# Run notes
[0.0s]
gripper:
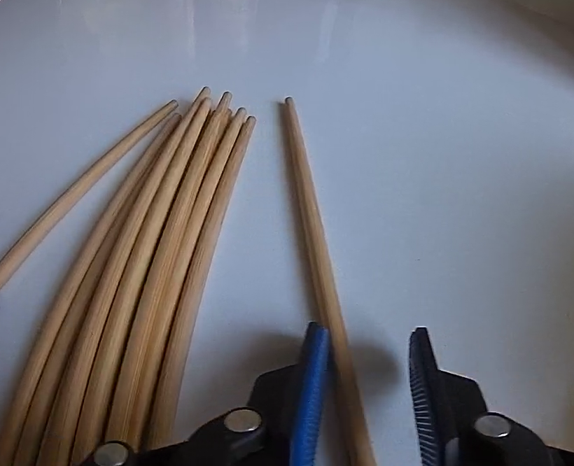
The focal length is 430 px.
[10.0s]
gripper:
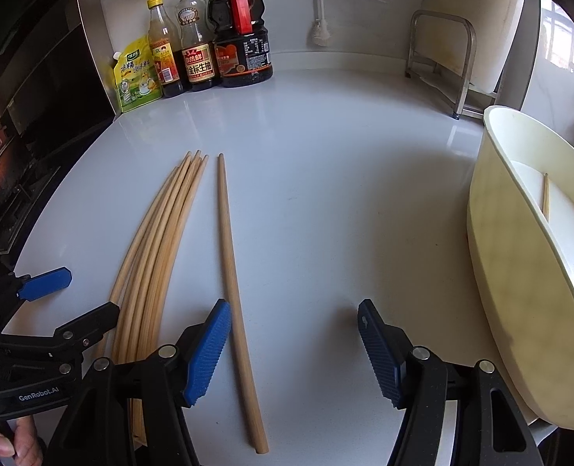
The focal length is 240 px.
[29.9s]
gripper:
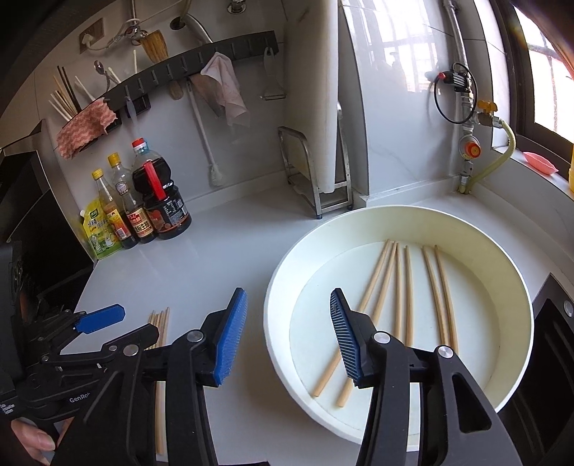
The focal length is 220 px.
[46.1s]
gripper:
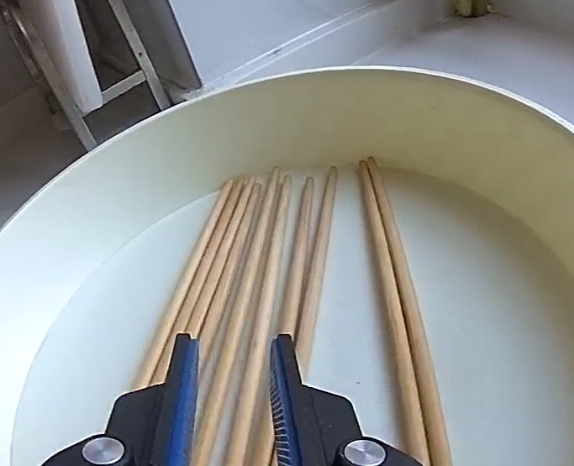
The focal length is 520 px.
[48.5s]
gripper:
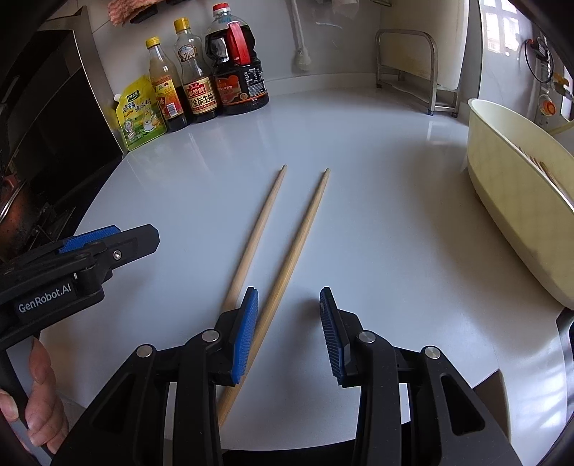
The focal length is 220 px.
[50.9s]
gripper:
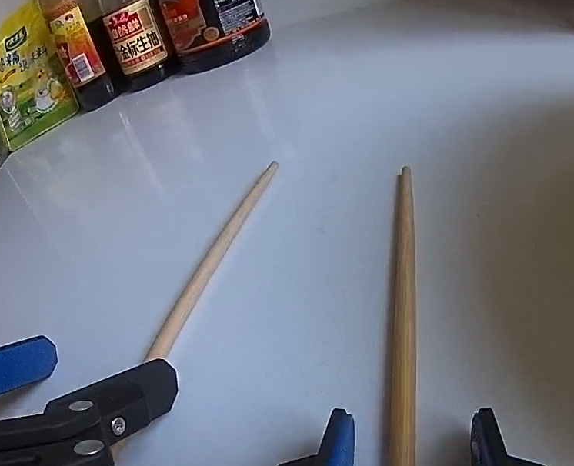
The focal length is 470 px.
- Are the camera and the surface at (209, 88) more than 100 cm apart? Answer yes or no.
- No.
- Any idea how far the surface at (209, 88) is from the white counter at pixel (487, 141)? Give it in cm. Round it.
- 27 cm.
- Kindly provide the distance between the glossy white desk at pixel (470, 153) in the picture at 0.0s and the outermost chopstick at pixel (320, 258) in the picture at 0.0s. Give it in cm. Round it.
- 10 cm.
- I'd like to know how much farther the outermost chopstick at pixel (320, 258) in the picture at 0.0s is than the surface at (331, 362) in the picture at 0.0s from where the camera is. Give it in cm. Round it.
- 2 cm.
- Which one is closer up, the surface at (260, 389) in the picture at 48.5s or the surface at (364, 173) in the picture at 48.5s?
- The surface at (260, 389) in the picture at 48.5s.
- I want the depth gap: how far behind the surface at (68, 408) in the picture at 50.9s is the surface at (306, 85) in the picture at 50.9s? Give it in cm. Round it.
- 23 cm.
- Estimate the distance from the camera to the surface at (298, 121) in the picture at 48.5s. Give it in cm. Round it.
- 30 cm.
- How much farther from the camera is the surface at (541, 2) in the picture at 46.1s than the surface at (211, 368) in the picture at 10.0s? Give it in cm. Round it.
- 32 cm.
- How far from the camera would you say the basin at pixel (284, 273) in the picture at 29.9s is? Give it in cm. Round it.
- 24 cm.
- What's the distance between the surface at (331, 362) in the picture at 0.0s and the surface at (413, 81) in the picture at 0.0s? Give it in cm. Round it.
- 18 cm.
